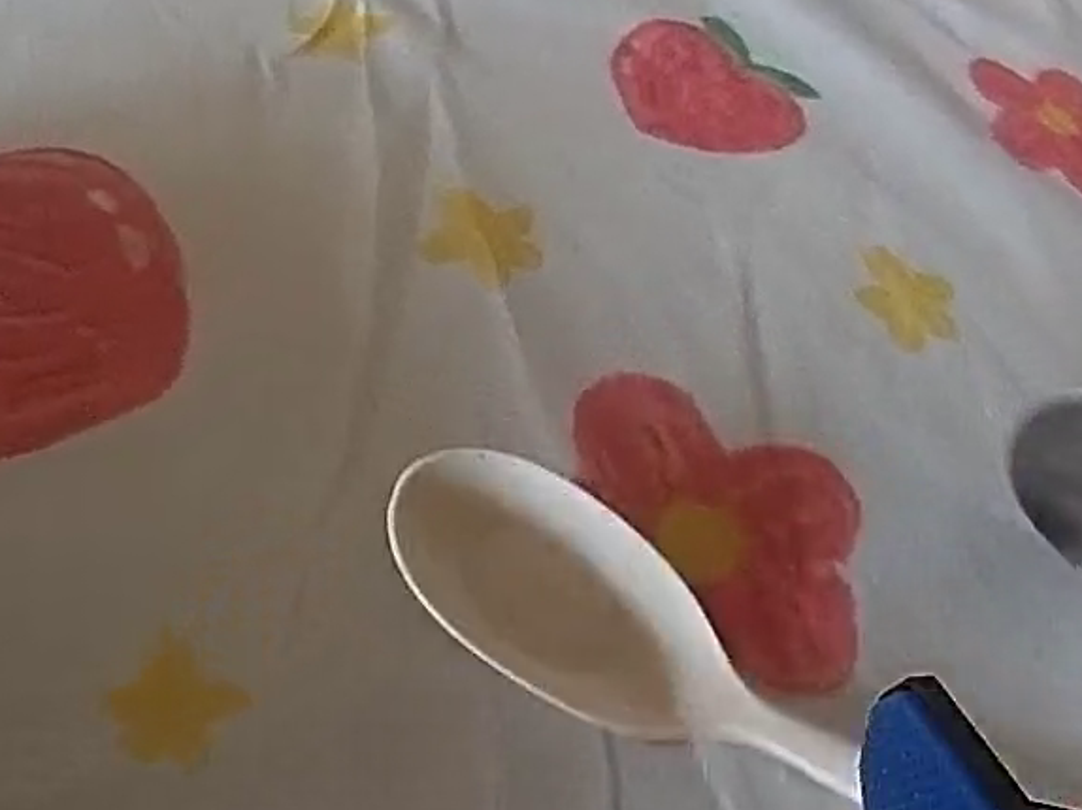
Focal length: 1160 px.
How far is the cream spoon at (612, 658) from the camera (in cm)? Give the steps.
Actual size ≈ 2.9 cm
Edges: (572, 715), (676, 569)
Size in pixels = √((676 − 572)² + (715 − 569)²) = 179 px
Distance = focal length × actual size ÷ size in pixels = 1160 × 2.9 ÷ 179 = 18.8 cm
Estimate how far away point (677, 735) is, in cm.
17.7
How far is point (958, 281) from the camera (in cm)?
24.1
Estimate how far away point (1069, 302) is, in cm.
24.1
